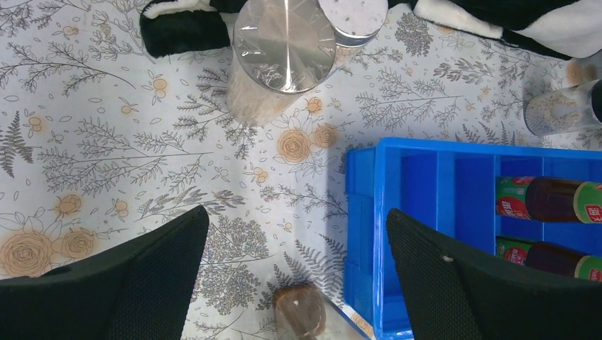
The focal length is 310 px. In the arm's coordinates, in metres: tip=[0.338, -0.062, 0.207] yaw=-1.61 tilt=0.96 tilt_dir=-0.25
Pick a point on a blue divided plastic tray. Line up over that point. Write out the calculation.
Blue divided plastic tray: pixel (427, 177)
Where the gripper would land: (246, 199)
Error right in the image ≈ 0.200 m
Error up in the image ≈ 0.027 m
Image right, in the arm's axes = (cos(yaw), sin(yaw)) = (cos(-1.61), sin(-1.61)) = (-0.039, -0.999)
Image up, in the arm's axes = (-sin(yaw), cos(yaw)) = (0.999, -0.039)
Move = error right · image right + error up · image up = 0.200 · (-0.039, -0.999) + 0.027 · (0.999, -0.039) = (0.019, -0.201) m
New position = tip + move = (0.338, -0.062) + (0.019, -0.201) = (0.357, -0.263) m
Distance to move = √(0.019² + (-0.201)²) = 0.202 m
Already lined up (within 0.02 m)? 0.202 ≥ 0.02, so no
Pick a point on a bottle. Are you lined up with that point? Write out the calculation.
Bottle: pixel (544, 198)
Where the gripper would land: (246, 199)
Error right in the image ≈ 0.304 m
Error up in the image ≈ 0.004 m
Image right, in the arm's axes = (cos(yaw), sin(yaw)) = (cos(-1.61), sin(-1.61)) = (-0.039, -0.999)
Image up, in the arm's axes = (-sin(yaw), cos(yaw)) = (0.999, -0.039)
Move = error right · image right + error up · image up = 0.304 · (-0.039, -0.999) + 0.004 · (0.999, -0.039) = (-0.008, -0.304) m
New position = tip + move = (0.338, -0.062) + (-0.008, -0.304) = (0.330, -0.366) m
Distance to move = √((-0.008)² + (-0.304)²) = 0.304 m
Lined up (within 0.02 m)? 0.304 ≥ 0.02, so no
